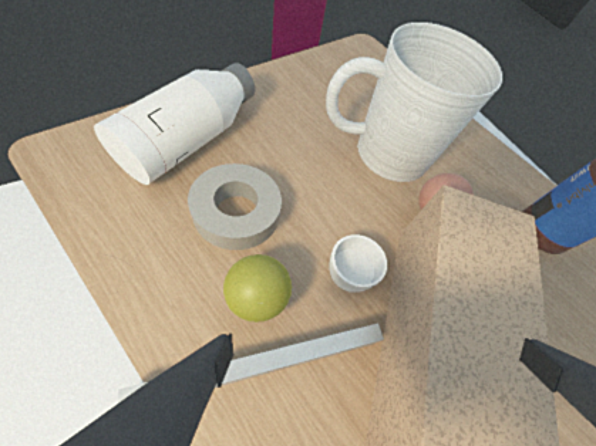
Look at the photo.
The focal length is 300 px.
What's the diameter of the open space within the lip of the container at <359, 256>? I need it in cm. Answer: 3.8 centimetres.
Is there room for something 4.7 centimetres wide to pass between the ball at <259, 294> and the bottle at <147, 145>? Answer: Yep.
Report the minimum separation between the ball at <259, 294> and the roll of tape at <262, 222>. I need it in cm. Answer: 1.8 centimetres.
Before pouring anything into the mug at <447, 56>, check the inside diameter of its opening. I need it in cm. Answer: 8.4 centimetres.
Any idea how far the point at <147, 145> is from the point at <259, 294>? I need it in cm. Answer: 13.1 centimetres.
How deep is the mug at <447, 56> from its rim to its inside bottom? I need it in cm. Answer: 9.3 centimetres.
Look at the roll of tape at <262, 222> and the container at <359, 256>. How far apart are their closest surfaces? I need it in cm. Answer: 4.7 centimetres.
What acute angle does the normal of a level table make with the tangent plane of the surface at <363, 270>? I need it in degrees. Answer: 90°.
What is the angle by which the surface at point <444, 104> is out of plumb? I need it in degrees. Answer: 4°.
